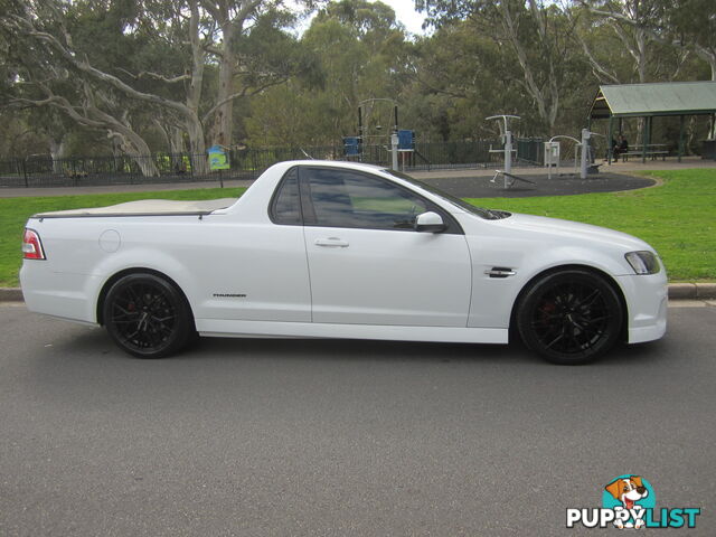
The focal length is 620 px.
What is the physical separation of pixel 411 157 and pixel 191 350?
90.0 ft

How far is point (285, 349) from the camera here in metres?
5.38

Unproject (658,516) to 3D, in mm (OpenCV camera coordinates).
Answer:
(1383, 1141, 2850)

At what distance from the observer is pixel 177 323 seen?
505cm

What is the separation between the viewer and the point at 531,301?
4656mm

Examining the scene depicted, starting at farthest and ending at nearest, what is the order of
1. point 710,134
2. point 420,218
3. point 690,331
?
point 710,134, point 690,331, point 420,218

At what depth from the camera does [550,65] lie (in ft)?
134

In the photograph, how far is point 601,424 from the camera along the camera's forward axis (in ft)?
12.4

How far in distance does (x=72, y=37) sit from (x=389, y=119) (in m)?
31.4

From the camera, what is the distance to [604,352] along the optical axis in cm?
477

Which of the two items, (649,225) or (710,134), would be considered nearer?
(649,225)

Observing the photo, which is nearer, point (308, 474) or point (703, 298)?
point (308, 474)

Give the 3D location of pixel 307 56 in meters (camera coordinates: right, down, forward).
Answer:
(-2.77, -11.54, 33.69)

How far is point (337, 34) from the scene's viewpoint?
55.2 metres

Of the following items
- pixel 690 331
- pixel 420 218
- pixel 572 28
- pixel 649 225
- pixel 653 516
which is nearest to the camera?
pixel 653 516

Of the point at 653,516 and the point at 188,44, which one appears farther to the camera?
the point at 188,44

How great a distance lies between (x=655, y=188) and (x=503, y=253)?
13684 millimetres

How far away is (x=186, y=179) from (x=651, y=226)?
21.4 metres

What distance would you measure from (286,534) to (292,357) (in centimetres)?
245

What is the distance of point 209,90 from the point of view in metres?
47.3

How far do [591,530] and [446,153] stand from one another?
3023 cm

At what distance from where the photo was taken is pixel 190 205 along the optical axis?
18.3ft

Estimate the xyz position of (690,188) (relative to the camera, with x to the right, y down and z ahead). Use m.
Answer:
(8.60, -2.07, 15.99)
